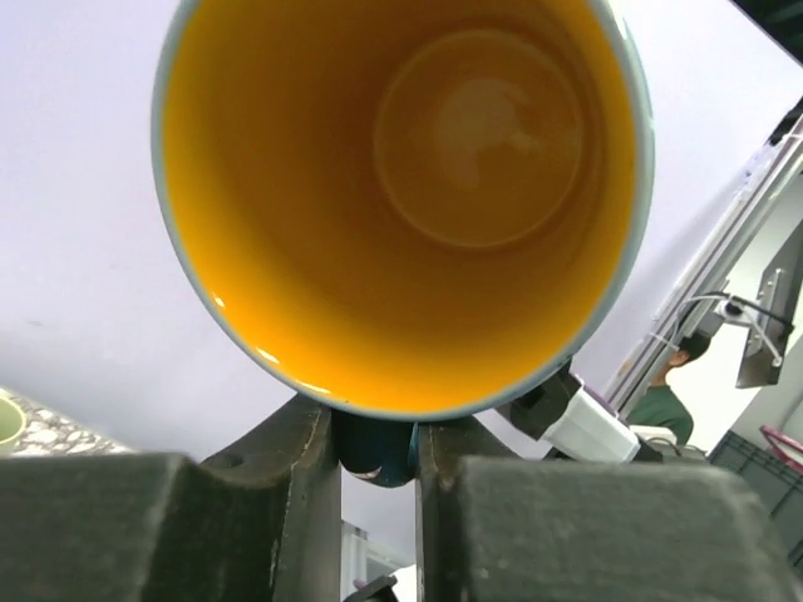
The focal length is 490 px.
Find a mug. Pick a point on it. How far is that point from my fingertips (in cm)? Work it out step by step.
Where the fingertips would meet: at (383, 369), depth ≈ 14.9 cm
Mug: at (402, 202), depth ≈ 17.7 cm
Forward = object depth − fingertip depth = 17.7 − 14.9 = 2.8 cm
Right of the fingertips ≈ 0.5 cm
Down from the fingertips ≈ -5.6 cm
Total distance = √(forward² + right² + down²) = √(2.8² + 0.5² + (-5.6)²) = 6.3 cm
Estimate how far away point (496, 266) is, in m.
0.160
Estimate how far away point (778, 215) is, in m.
0.712
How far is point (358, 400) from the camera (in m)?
0.097
